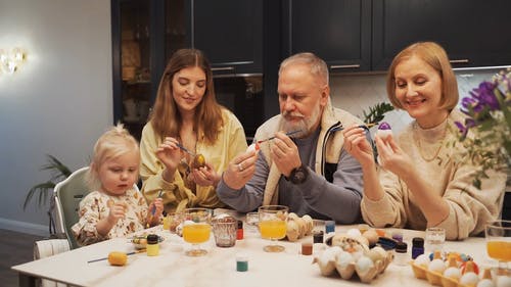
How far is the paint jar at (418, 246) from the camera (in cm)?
148.9
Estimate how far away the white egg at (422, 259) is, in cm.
134.5
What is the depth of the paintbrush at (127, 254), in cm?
161.0
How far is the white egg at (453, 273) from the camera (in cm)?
124.9
